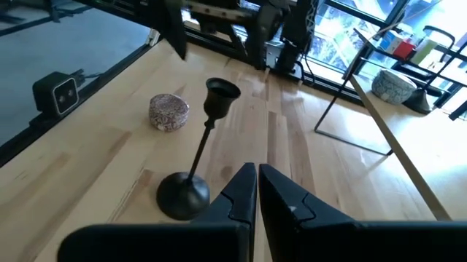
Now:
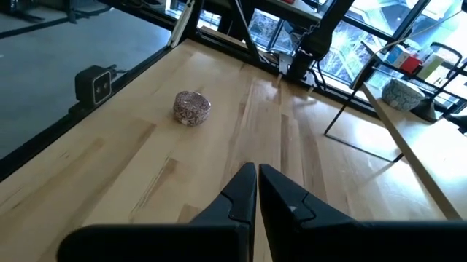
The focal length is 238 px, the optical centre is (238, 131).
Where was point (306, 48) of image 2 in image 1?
[291, 38]
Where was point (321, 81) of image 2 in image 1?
[310, 73]
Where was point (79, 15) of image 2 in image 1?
[62, 14]
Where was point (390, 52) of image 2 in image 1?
[382, 37]
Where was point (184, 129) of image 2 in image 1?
[161, 135]
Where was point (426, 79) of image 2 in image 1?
[420, 64]
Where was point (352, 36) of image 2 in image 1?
[345, 23]
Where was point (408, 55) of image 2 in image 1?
[401, 40]
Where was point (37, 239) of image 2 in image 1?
out of view
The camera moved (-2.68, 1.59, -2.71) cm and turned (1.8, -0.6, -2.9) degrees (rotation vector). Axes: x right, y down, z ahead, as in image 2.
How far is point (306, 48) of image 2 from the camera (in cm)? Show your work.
In image 1: (291, 38)
Lens distortion: small
Corrected for the turn = (291, 38) rotated by (-1.8, 0.6, 2.9) degrees = (297, 49)
Disparity in x = 297 - 306 = -9 px, too small to triangulate
Estimated depth ~ 69.8 cm
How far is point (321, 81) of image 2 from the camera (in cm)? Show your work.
In image 1: (310, 73)
Lens distortion: small
Corrected for the turn = (310, 73) rotated by (-1.8, 0.6, 2.9) degrees = (315, 84)
Disparity in x = 315 - 321 = -6 px, too small to triangulate
Estimated depth ~ 79.8 cm
